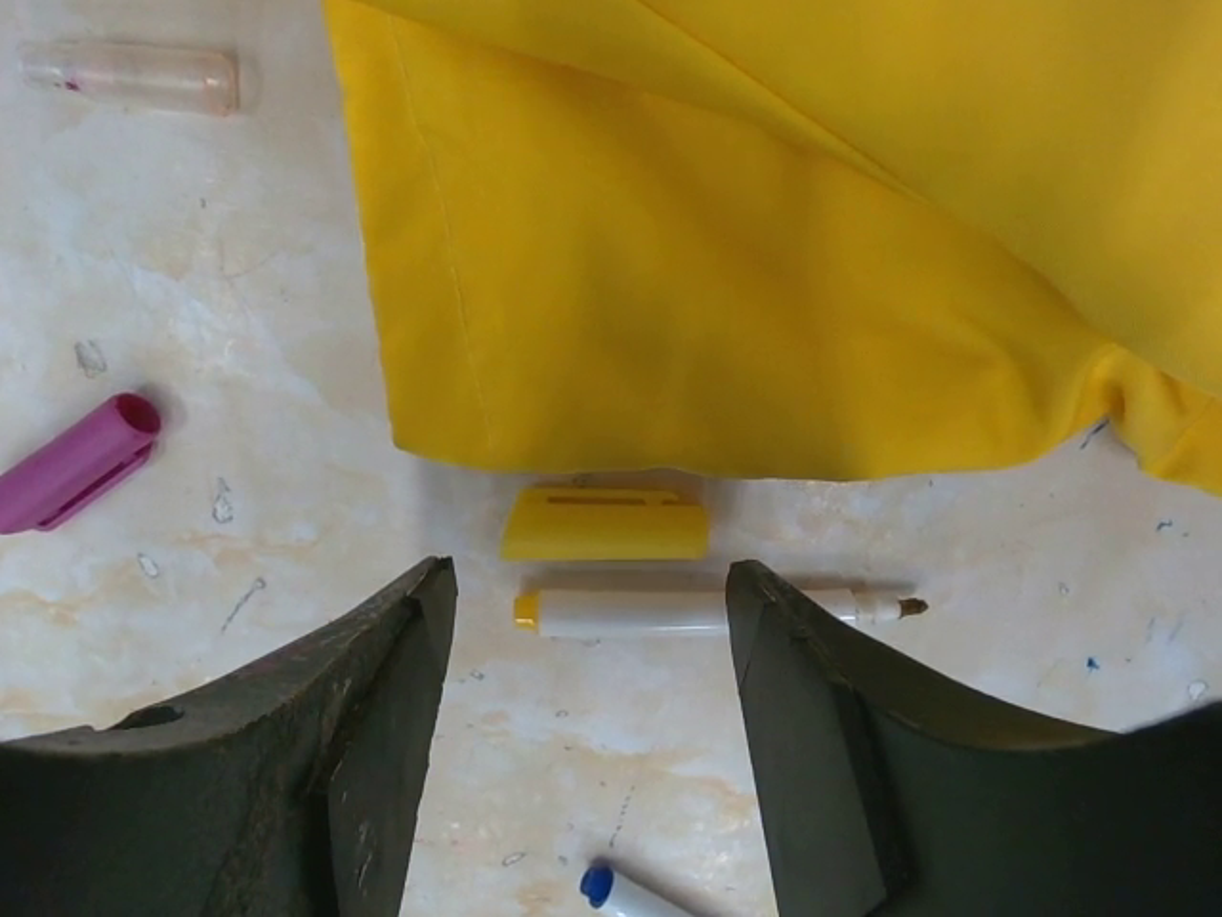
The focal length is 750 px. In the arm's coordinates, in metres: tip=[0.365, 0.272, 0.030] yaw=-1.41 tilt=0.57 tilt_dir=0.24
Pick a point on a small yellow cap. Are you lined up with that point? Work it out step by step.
Small yellow cap: pixel (527, 602)
Where the gripper would land: (592, 560)
Offset right in the picture ≈ -0.014 m
Offset up in the picture ≈ -0.013 m
Picture right, in the arm's axes = (cos(yaw), sin(yaw)) = (cos(-1.41), sin(-1.41)) = (0.160, -0.987)
Picture up, in the arm's axes = (-sin(yaw), cos(yaw)) = (0.987, 0.160)
Move = offset right · picture right + offset up · picture up = -0.014 · (0.160, -0.987) + (-0.013) · (0.987, 0.160) = (-0.015, 0.012) m
Goal = tip + move = (0.365, 0.272) + (-0.015, 0.012) = (0.350, 0.284) m
Length of the move = √((-0.015)² + 0.012²) = 0.019 m
Lined up (within 0.02 m)? 0.019 < 0.02, so yes
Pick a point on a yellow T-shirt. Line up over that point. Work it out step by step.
Yellow T-shirt: pixel (718, 237)
Where the gripper would land: (592, 560)
Offset right in the picture ≈ 0.018 m
Offset up in the picture ≈ 0.063 m
Picture right, in the arm's axes = (cos(yaw), sin(yaw)) = (cos(-1.41), sin(-1.41)) = (0.160, -0.987)
Picture up, in the arm's axes = (-sin(yaw), cos(yaw)) = (0.987, 0.160)
Move = offset right · picture right + offset up · picture up = 0.018 · (0.160, -0.987) + 0.063 · (0.987, 0.160) = (0.065, -0.008) m
Goal = tip + move = (0.365, 0.272) + (0.065, -0.008) = (0.430, 0.264) m
Length of the move = √(0.065² + (-0.008)²) = 0.065 m
Lined up before the move (within 0.02 m)? 0.065 ≥ 0.02, so no
